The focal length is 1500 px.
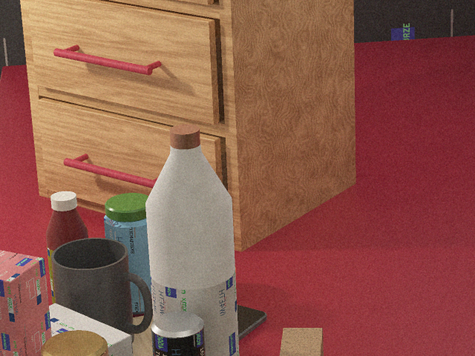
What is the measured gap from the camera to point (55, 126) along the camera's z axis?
2.08 m

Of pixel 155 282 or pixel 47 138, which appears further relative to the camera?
pixel 47 138

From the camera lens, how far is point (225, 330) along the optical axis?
5.052ft

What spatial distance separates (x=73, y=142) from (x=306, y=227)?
0.34m

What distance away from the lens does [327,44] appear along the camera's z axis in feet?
6.64

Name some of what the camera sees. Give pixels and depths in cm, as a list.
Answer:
- bottle (193, 242): 148.8 cm

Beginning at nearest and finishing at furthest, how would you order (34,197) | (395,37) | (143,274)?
1. (143,274)
2. (34,197)
3. (395,37)

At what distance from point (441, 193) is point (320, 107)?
8.66 inches

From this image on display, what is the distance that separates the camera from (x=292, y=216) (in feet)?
6.68

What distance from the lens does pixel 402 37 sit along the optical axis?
9.175ft

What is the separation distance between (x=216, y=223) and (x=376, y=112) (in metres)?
0.99

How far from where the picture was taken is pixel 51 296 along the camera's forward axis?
73.08 inches

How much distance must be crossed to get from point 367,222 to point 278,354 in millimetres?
382

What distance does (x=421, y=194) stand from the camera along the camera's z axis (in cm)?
210.8

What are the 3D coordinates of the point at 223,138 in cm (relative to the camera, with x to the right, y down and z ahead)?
(-2.2, -6.0, 227.2)

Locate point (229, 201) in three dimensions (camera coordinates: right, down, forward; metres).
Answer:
(-0.008, 0.024, 1.509)

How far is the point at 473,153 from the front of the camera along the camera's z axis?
2245mm

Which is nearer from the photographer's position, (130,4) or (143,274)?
(143,274)
